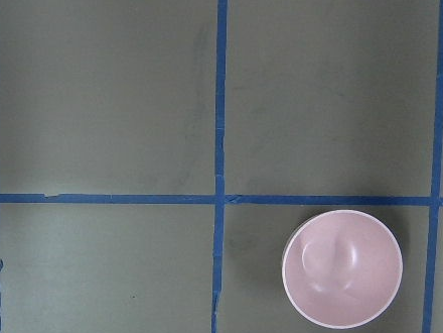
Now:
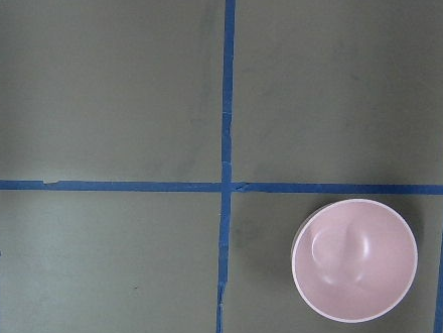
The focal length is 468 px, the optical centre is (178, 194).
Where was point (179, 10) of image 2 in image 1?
[174, 32]
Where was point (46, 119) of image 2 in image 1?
[48, 135]
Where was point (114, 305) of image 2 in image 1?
[112, 313]
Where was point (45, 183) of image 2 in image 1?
[46, 196]
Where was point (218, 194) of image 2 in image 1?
[212, 206]
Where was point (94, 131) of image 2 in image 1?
[93, 147]
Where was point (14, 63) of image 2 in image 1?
[17, 82]
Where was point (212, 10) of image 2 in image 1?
[205, 32]
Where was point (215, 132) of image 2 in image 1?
[209, 147]
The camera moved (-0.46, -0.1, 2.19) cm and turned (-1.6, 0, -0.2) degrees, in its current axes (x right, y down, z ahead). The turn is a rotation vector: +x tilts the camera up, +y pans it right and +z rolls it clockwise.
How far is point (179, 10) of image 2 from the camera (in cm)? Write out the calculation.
Match in image 1: (174, 32)
Lens distortion: small
Corrected for the turn = (174, 32) rotated by (1.6, 0, 0.2) degrees = (175, 17)
Disparity in y = 17 - 10 = 7 px, too small to triangulate
Depth by eye ≈ 46.6 cm
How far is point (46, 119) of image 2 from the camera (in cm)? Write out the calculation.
Match in image 1: (48, 135)
Lens distortion: small
Corrected for the turn = (48, 135) rotated by (1.6, 0, 0.2) degrees = (48, 121)
Disparity in x = 48 - 46 = 2 px, too small to triangulate
Depth by eye ≈ 47.6 cm
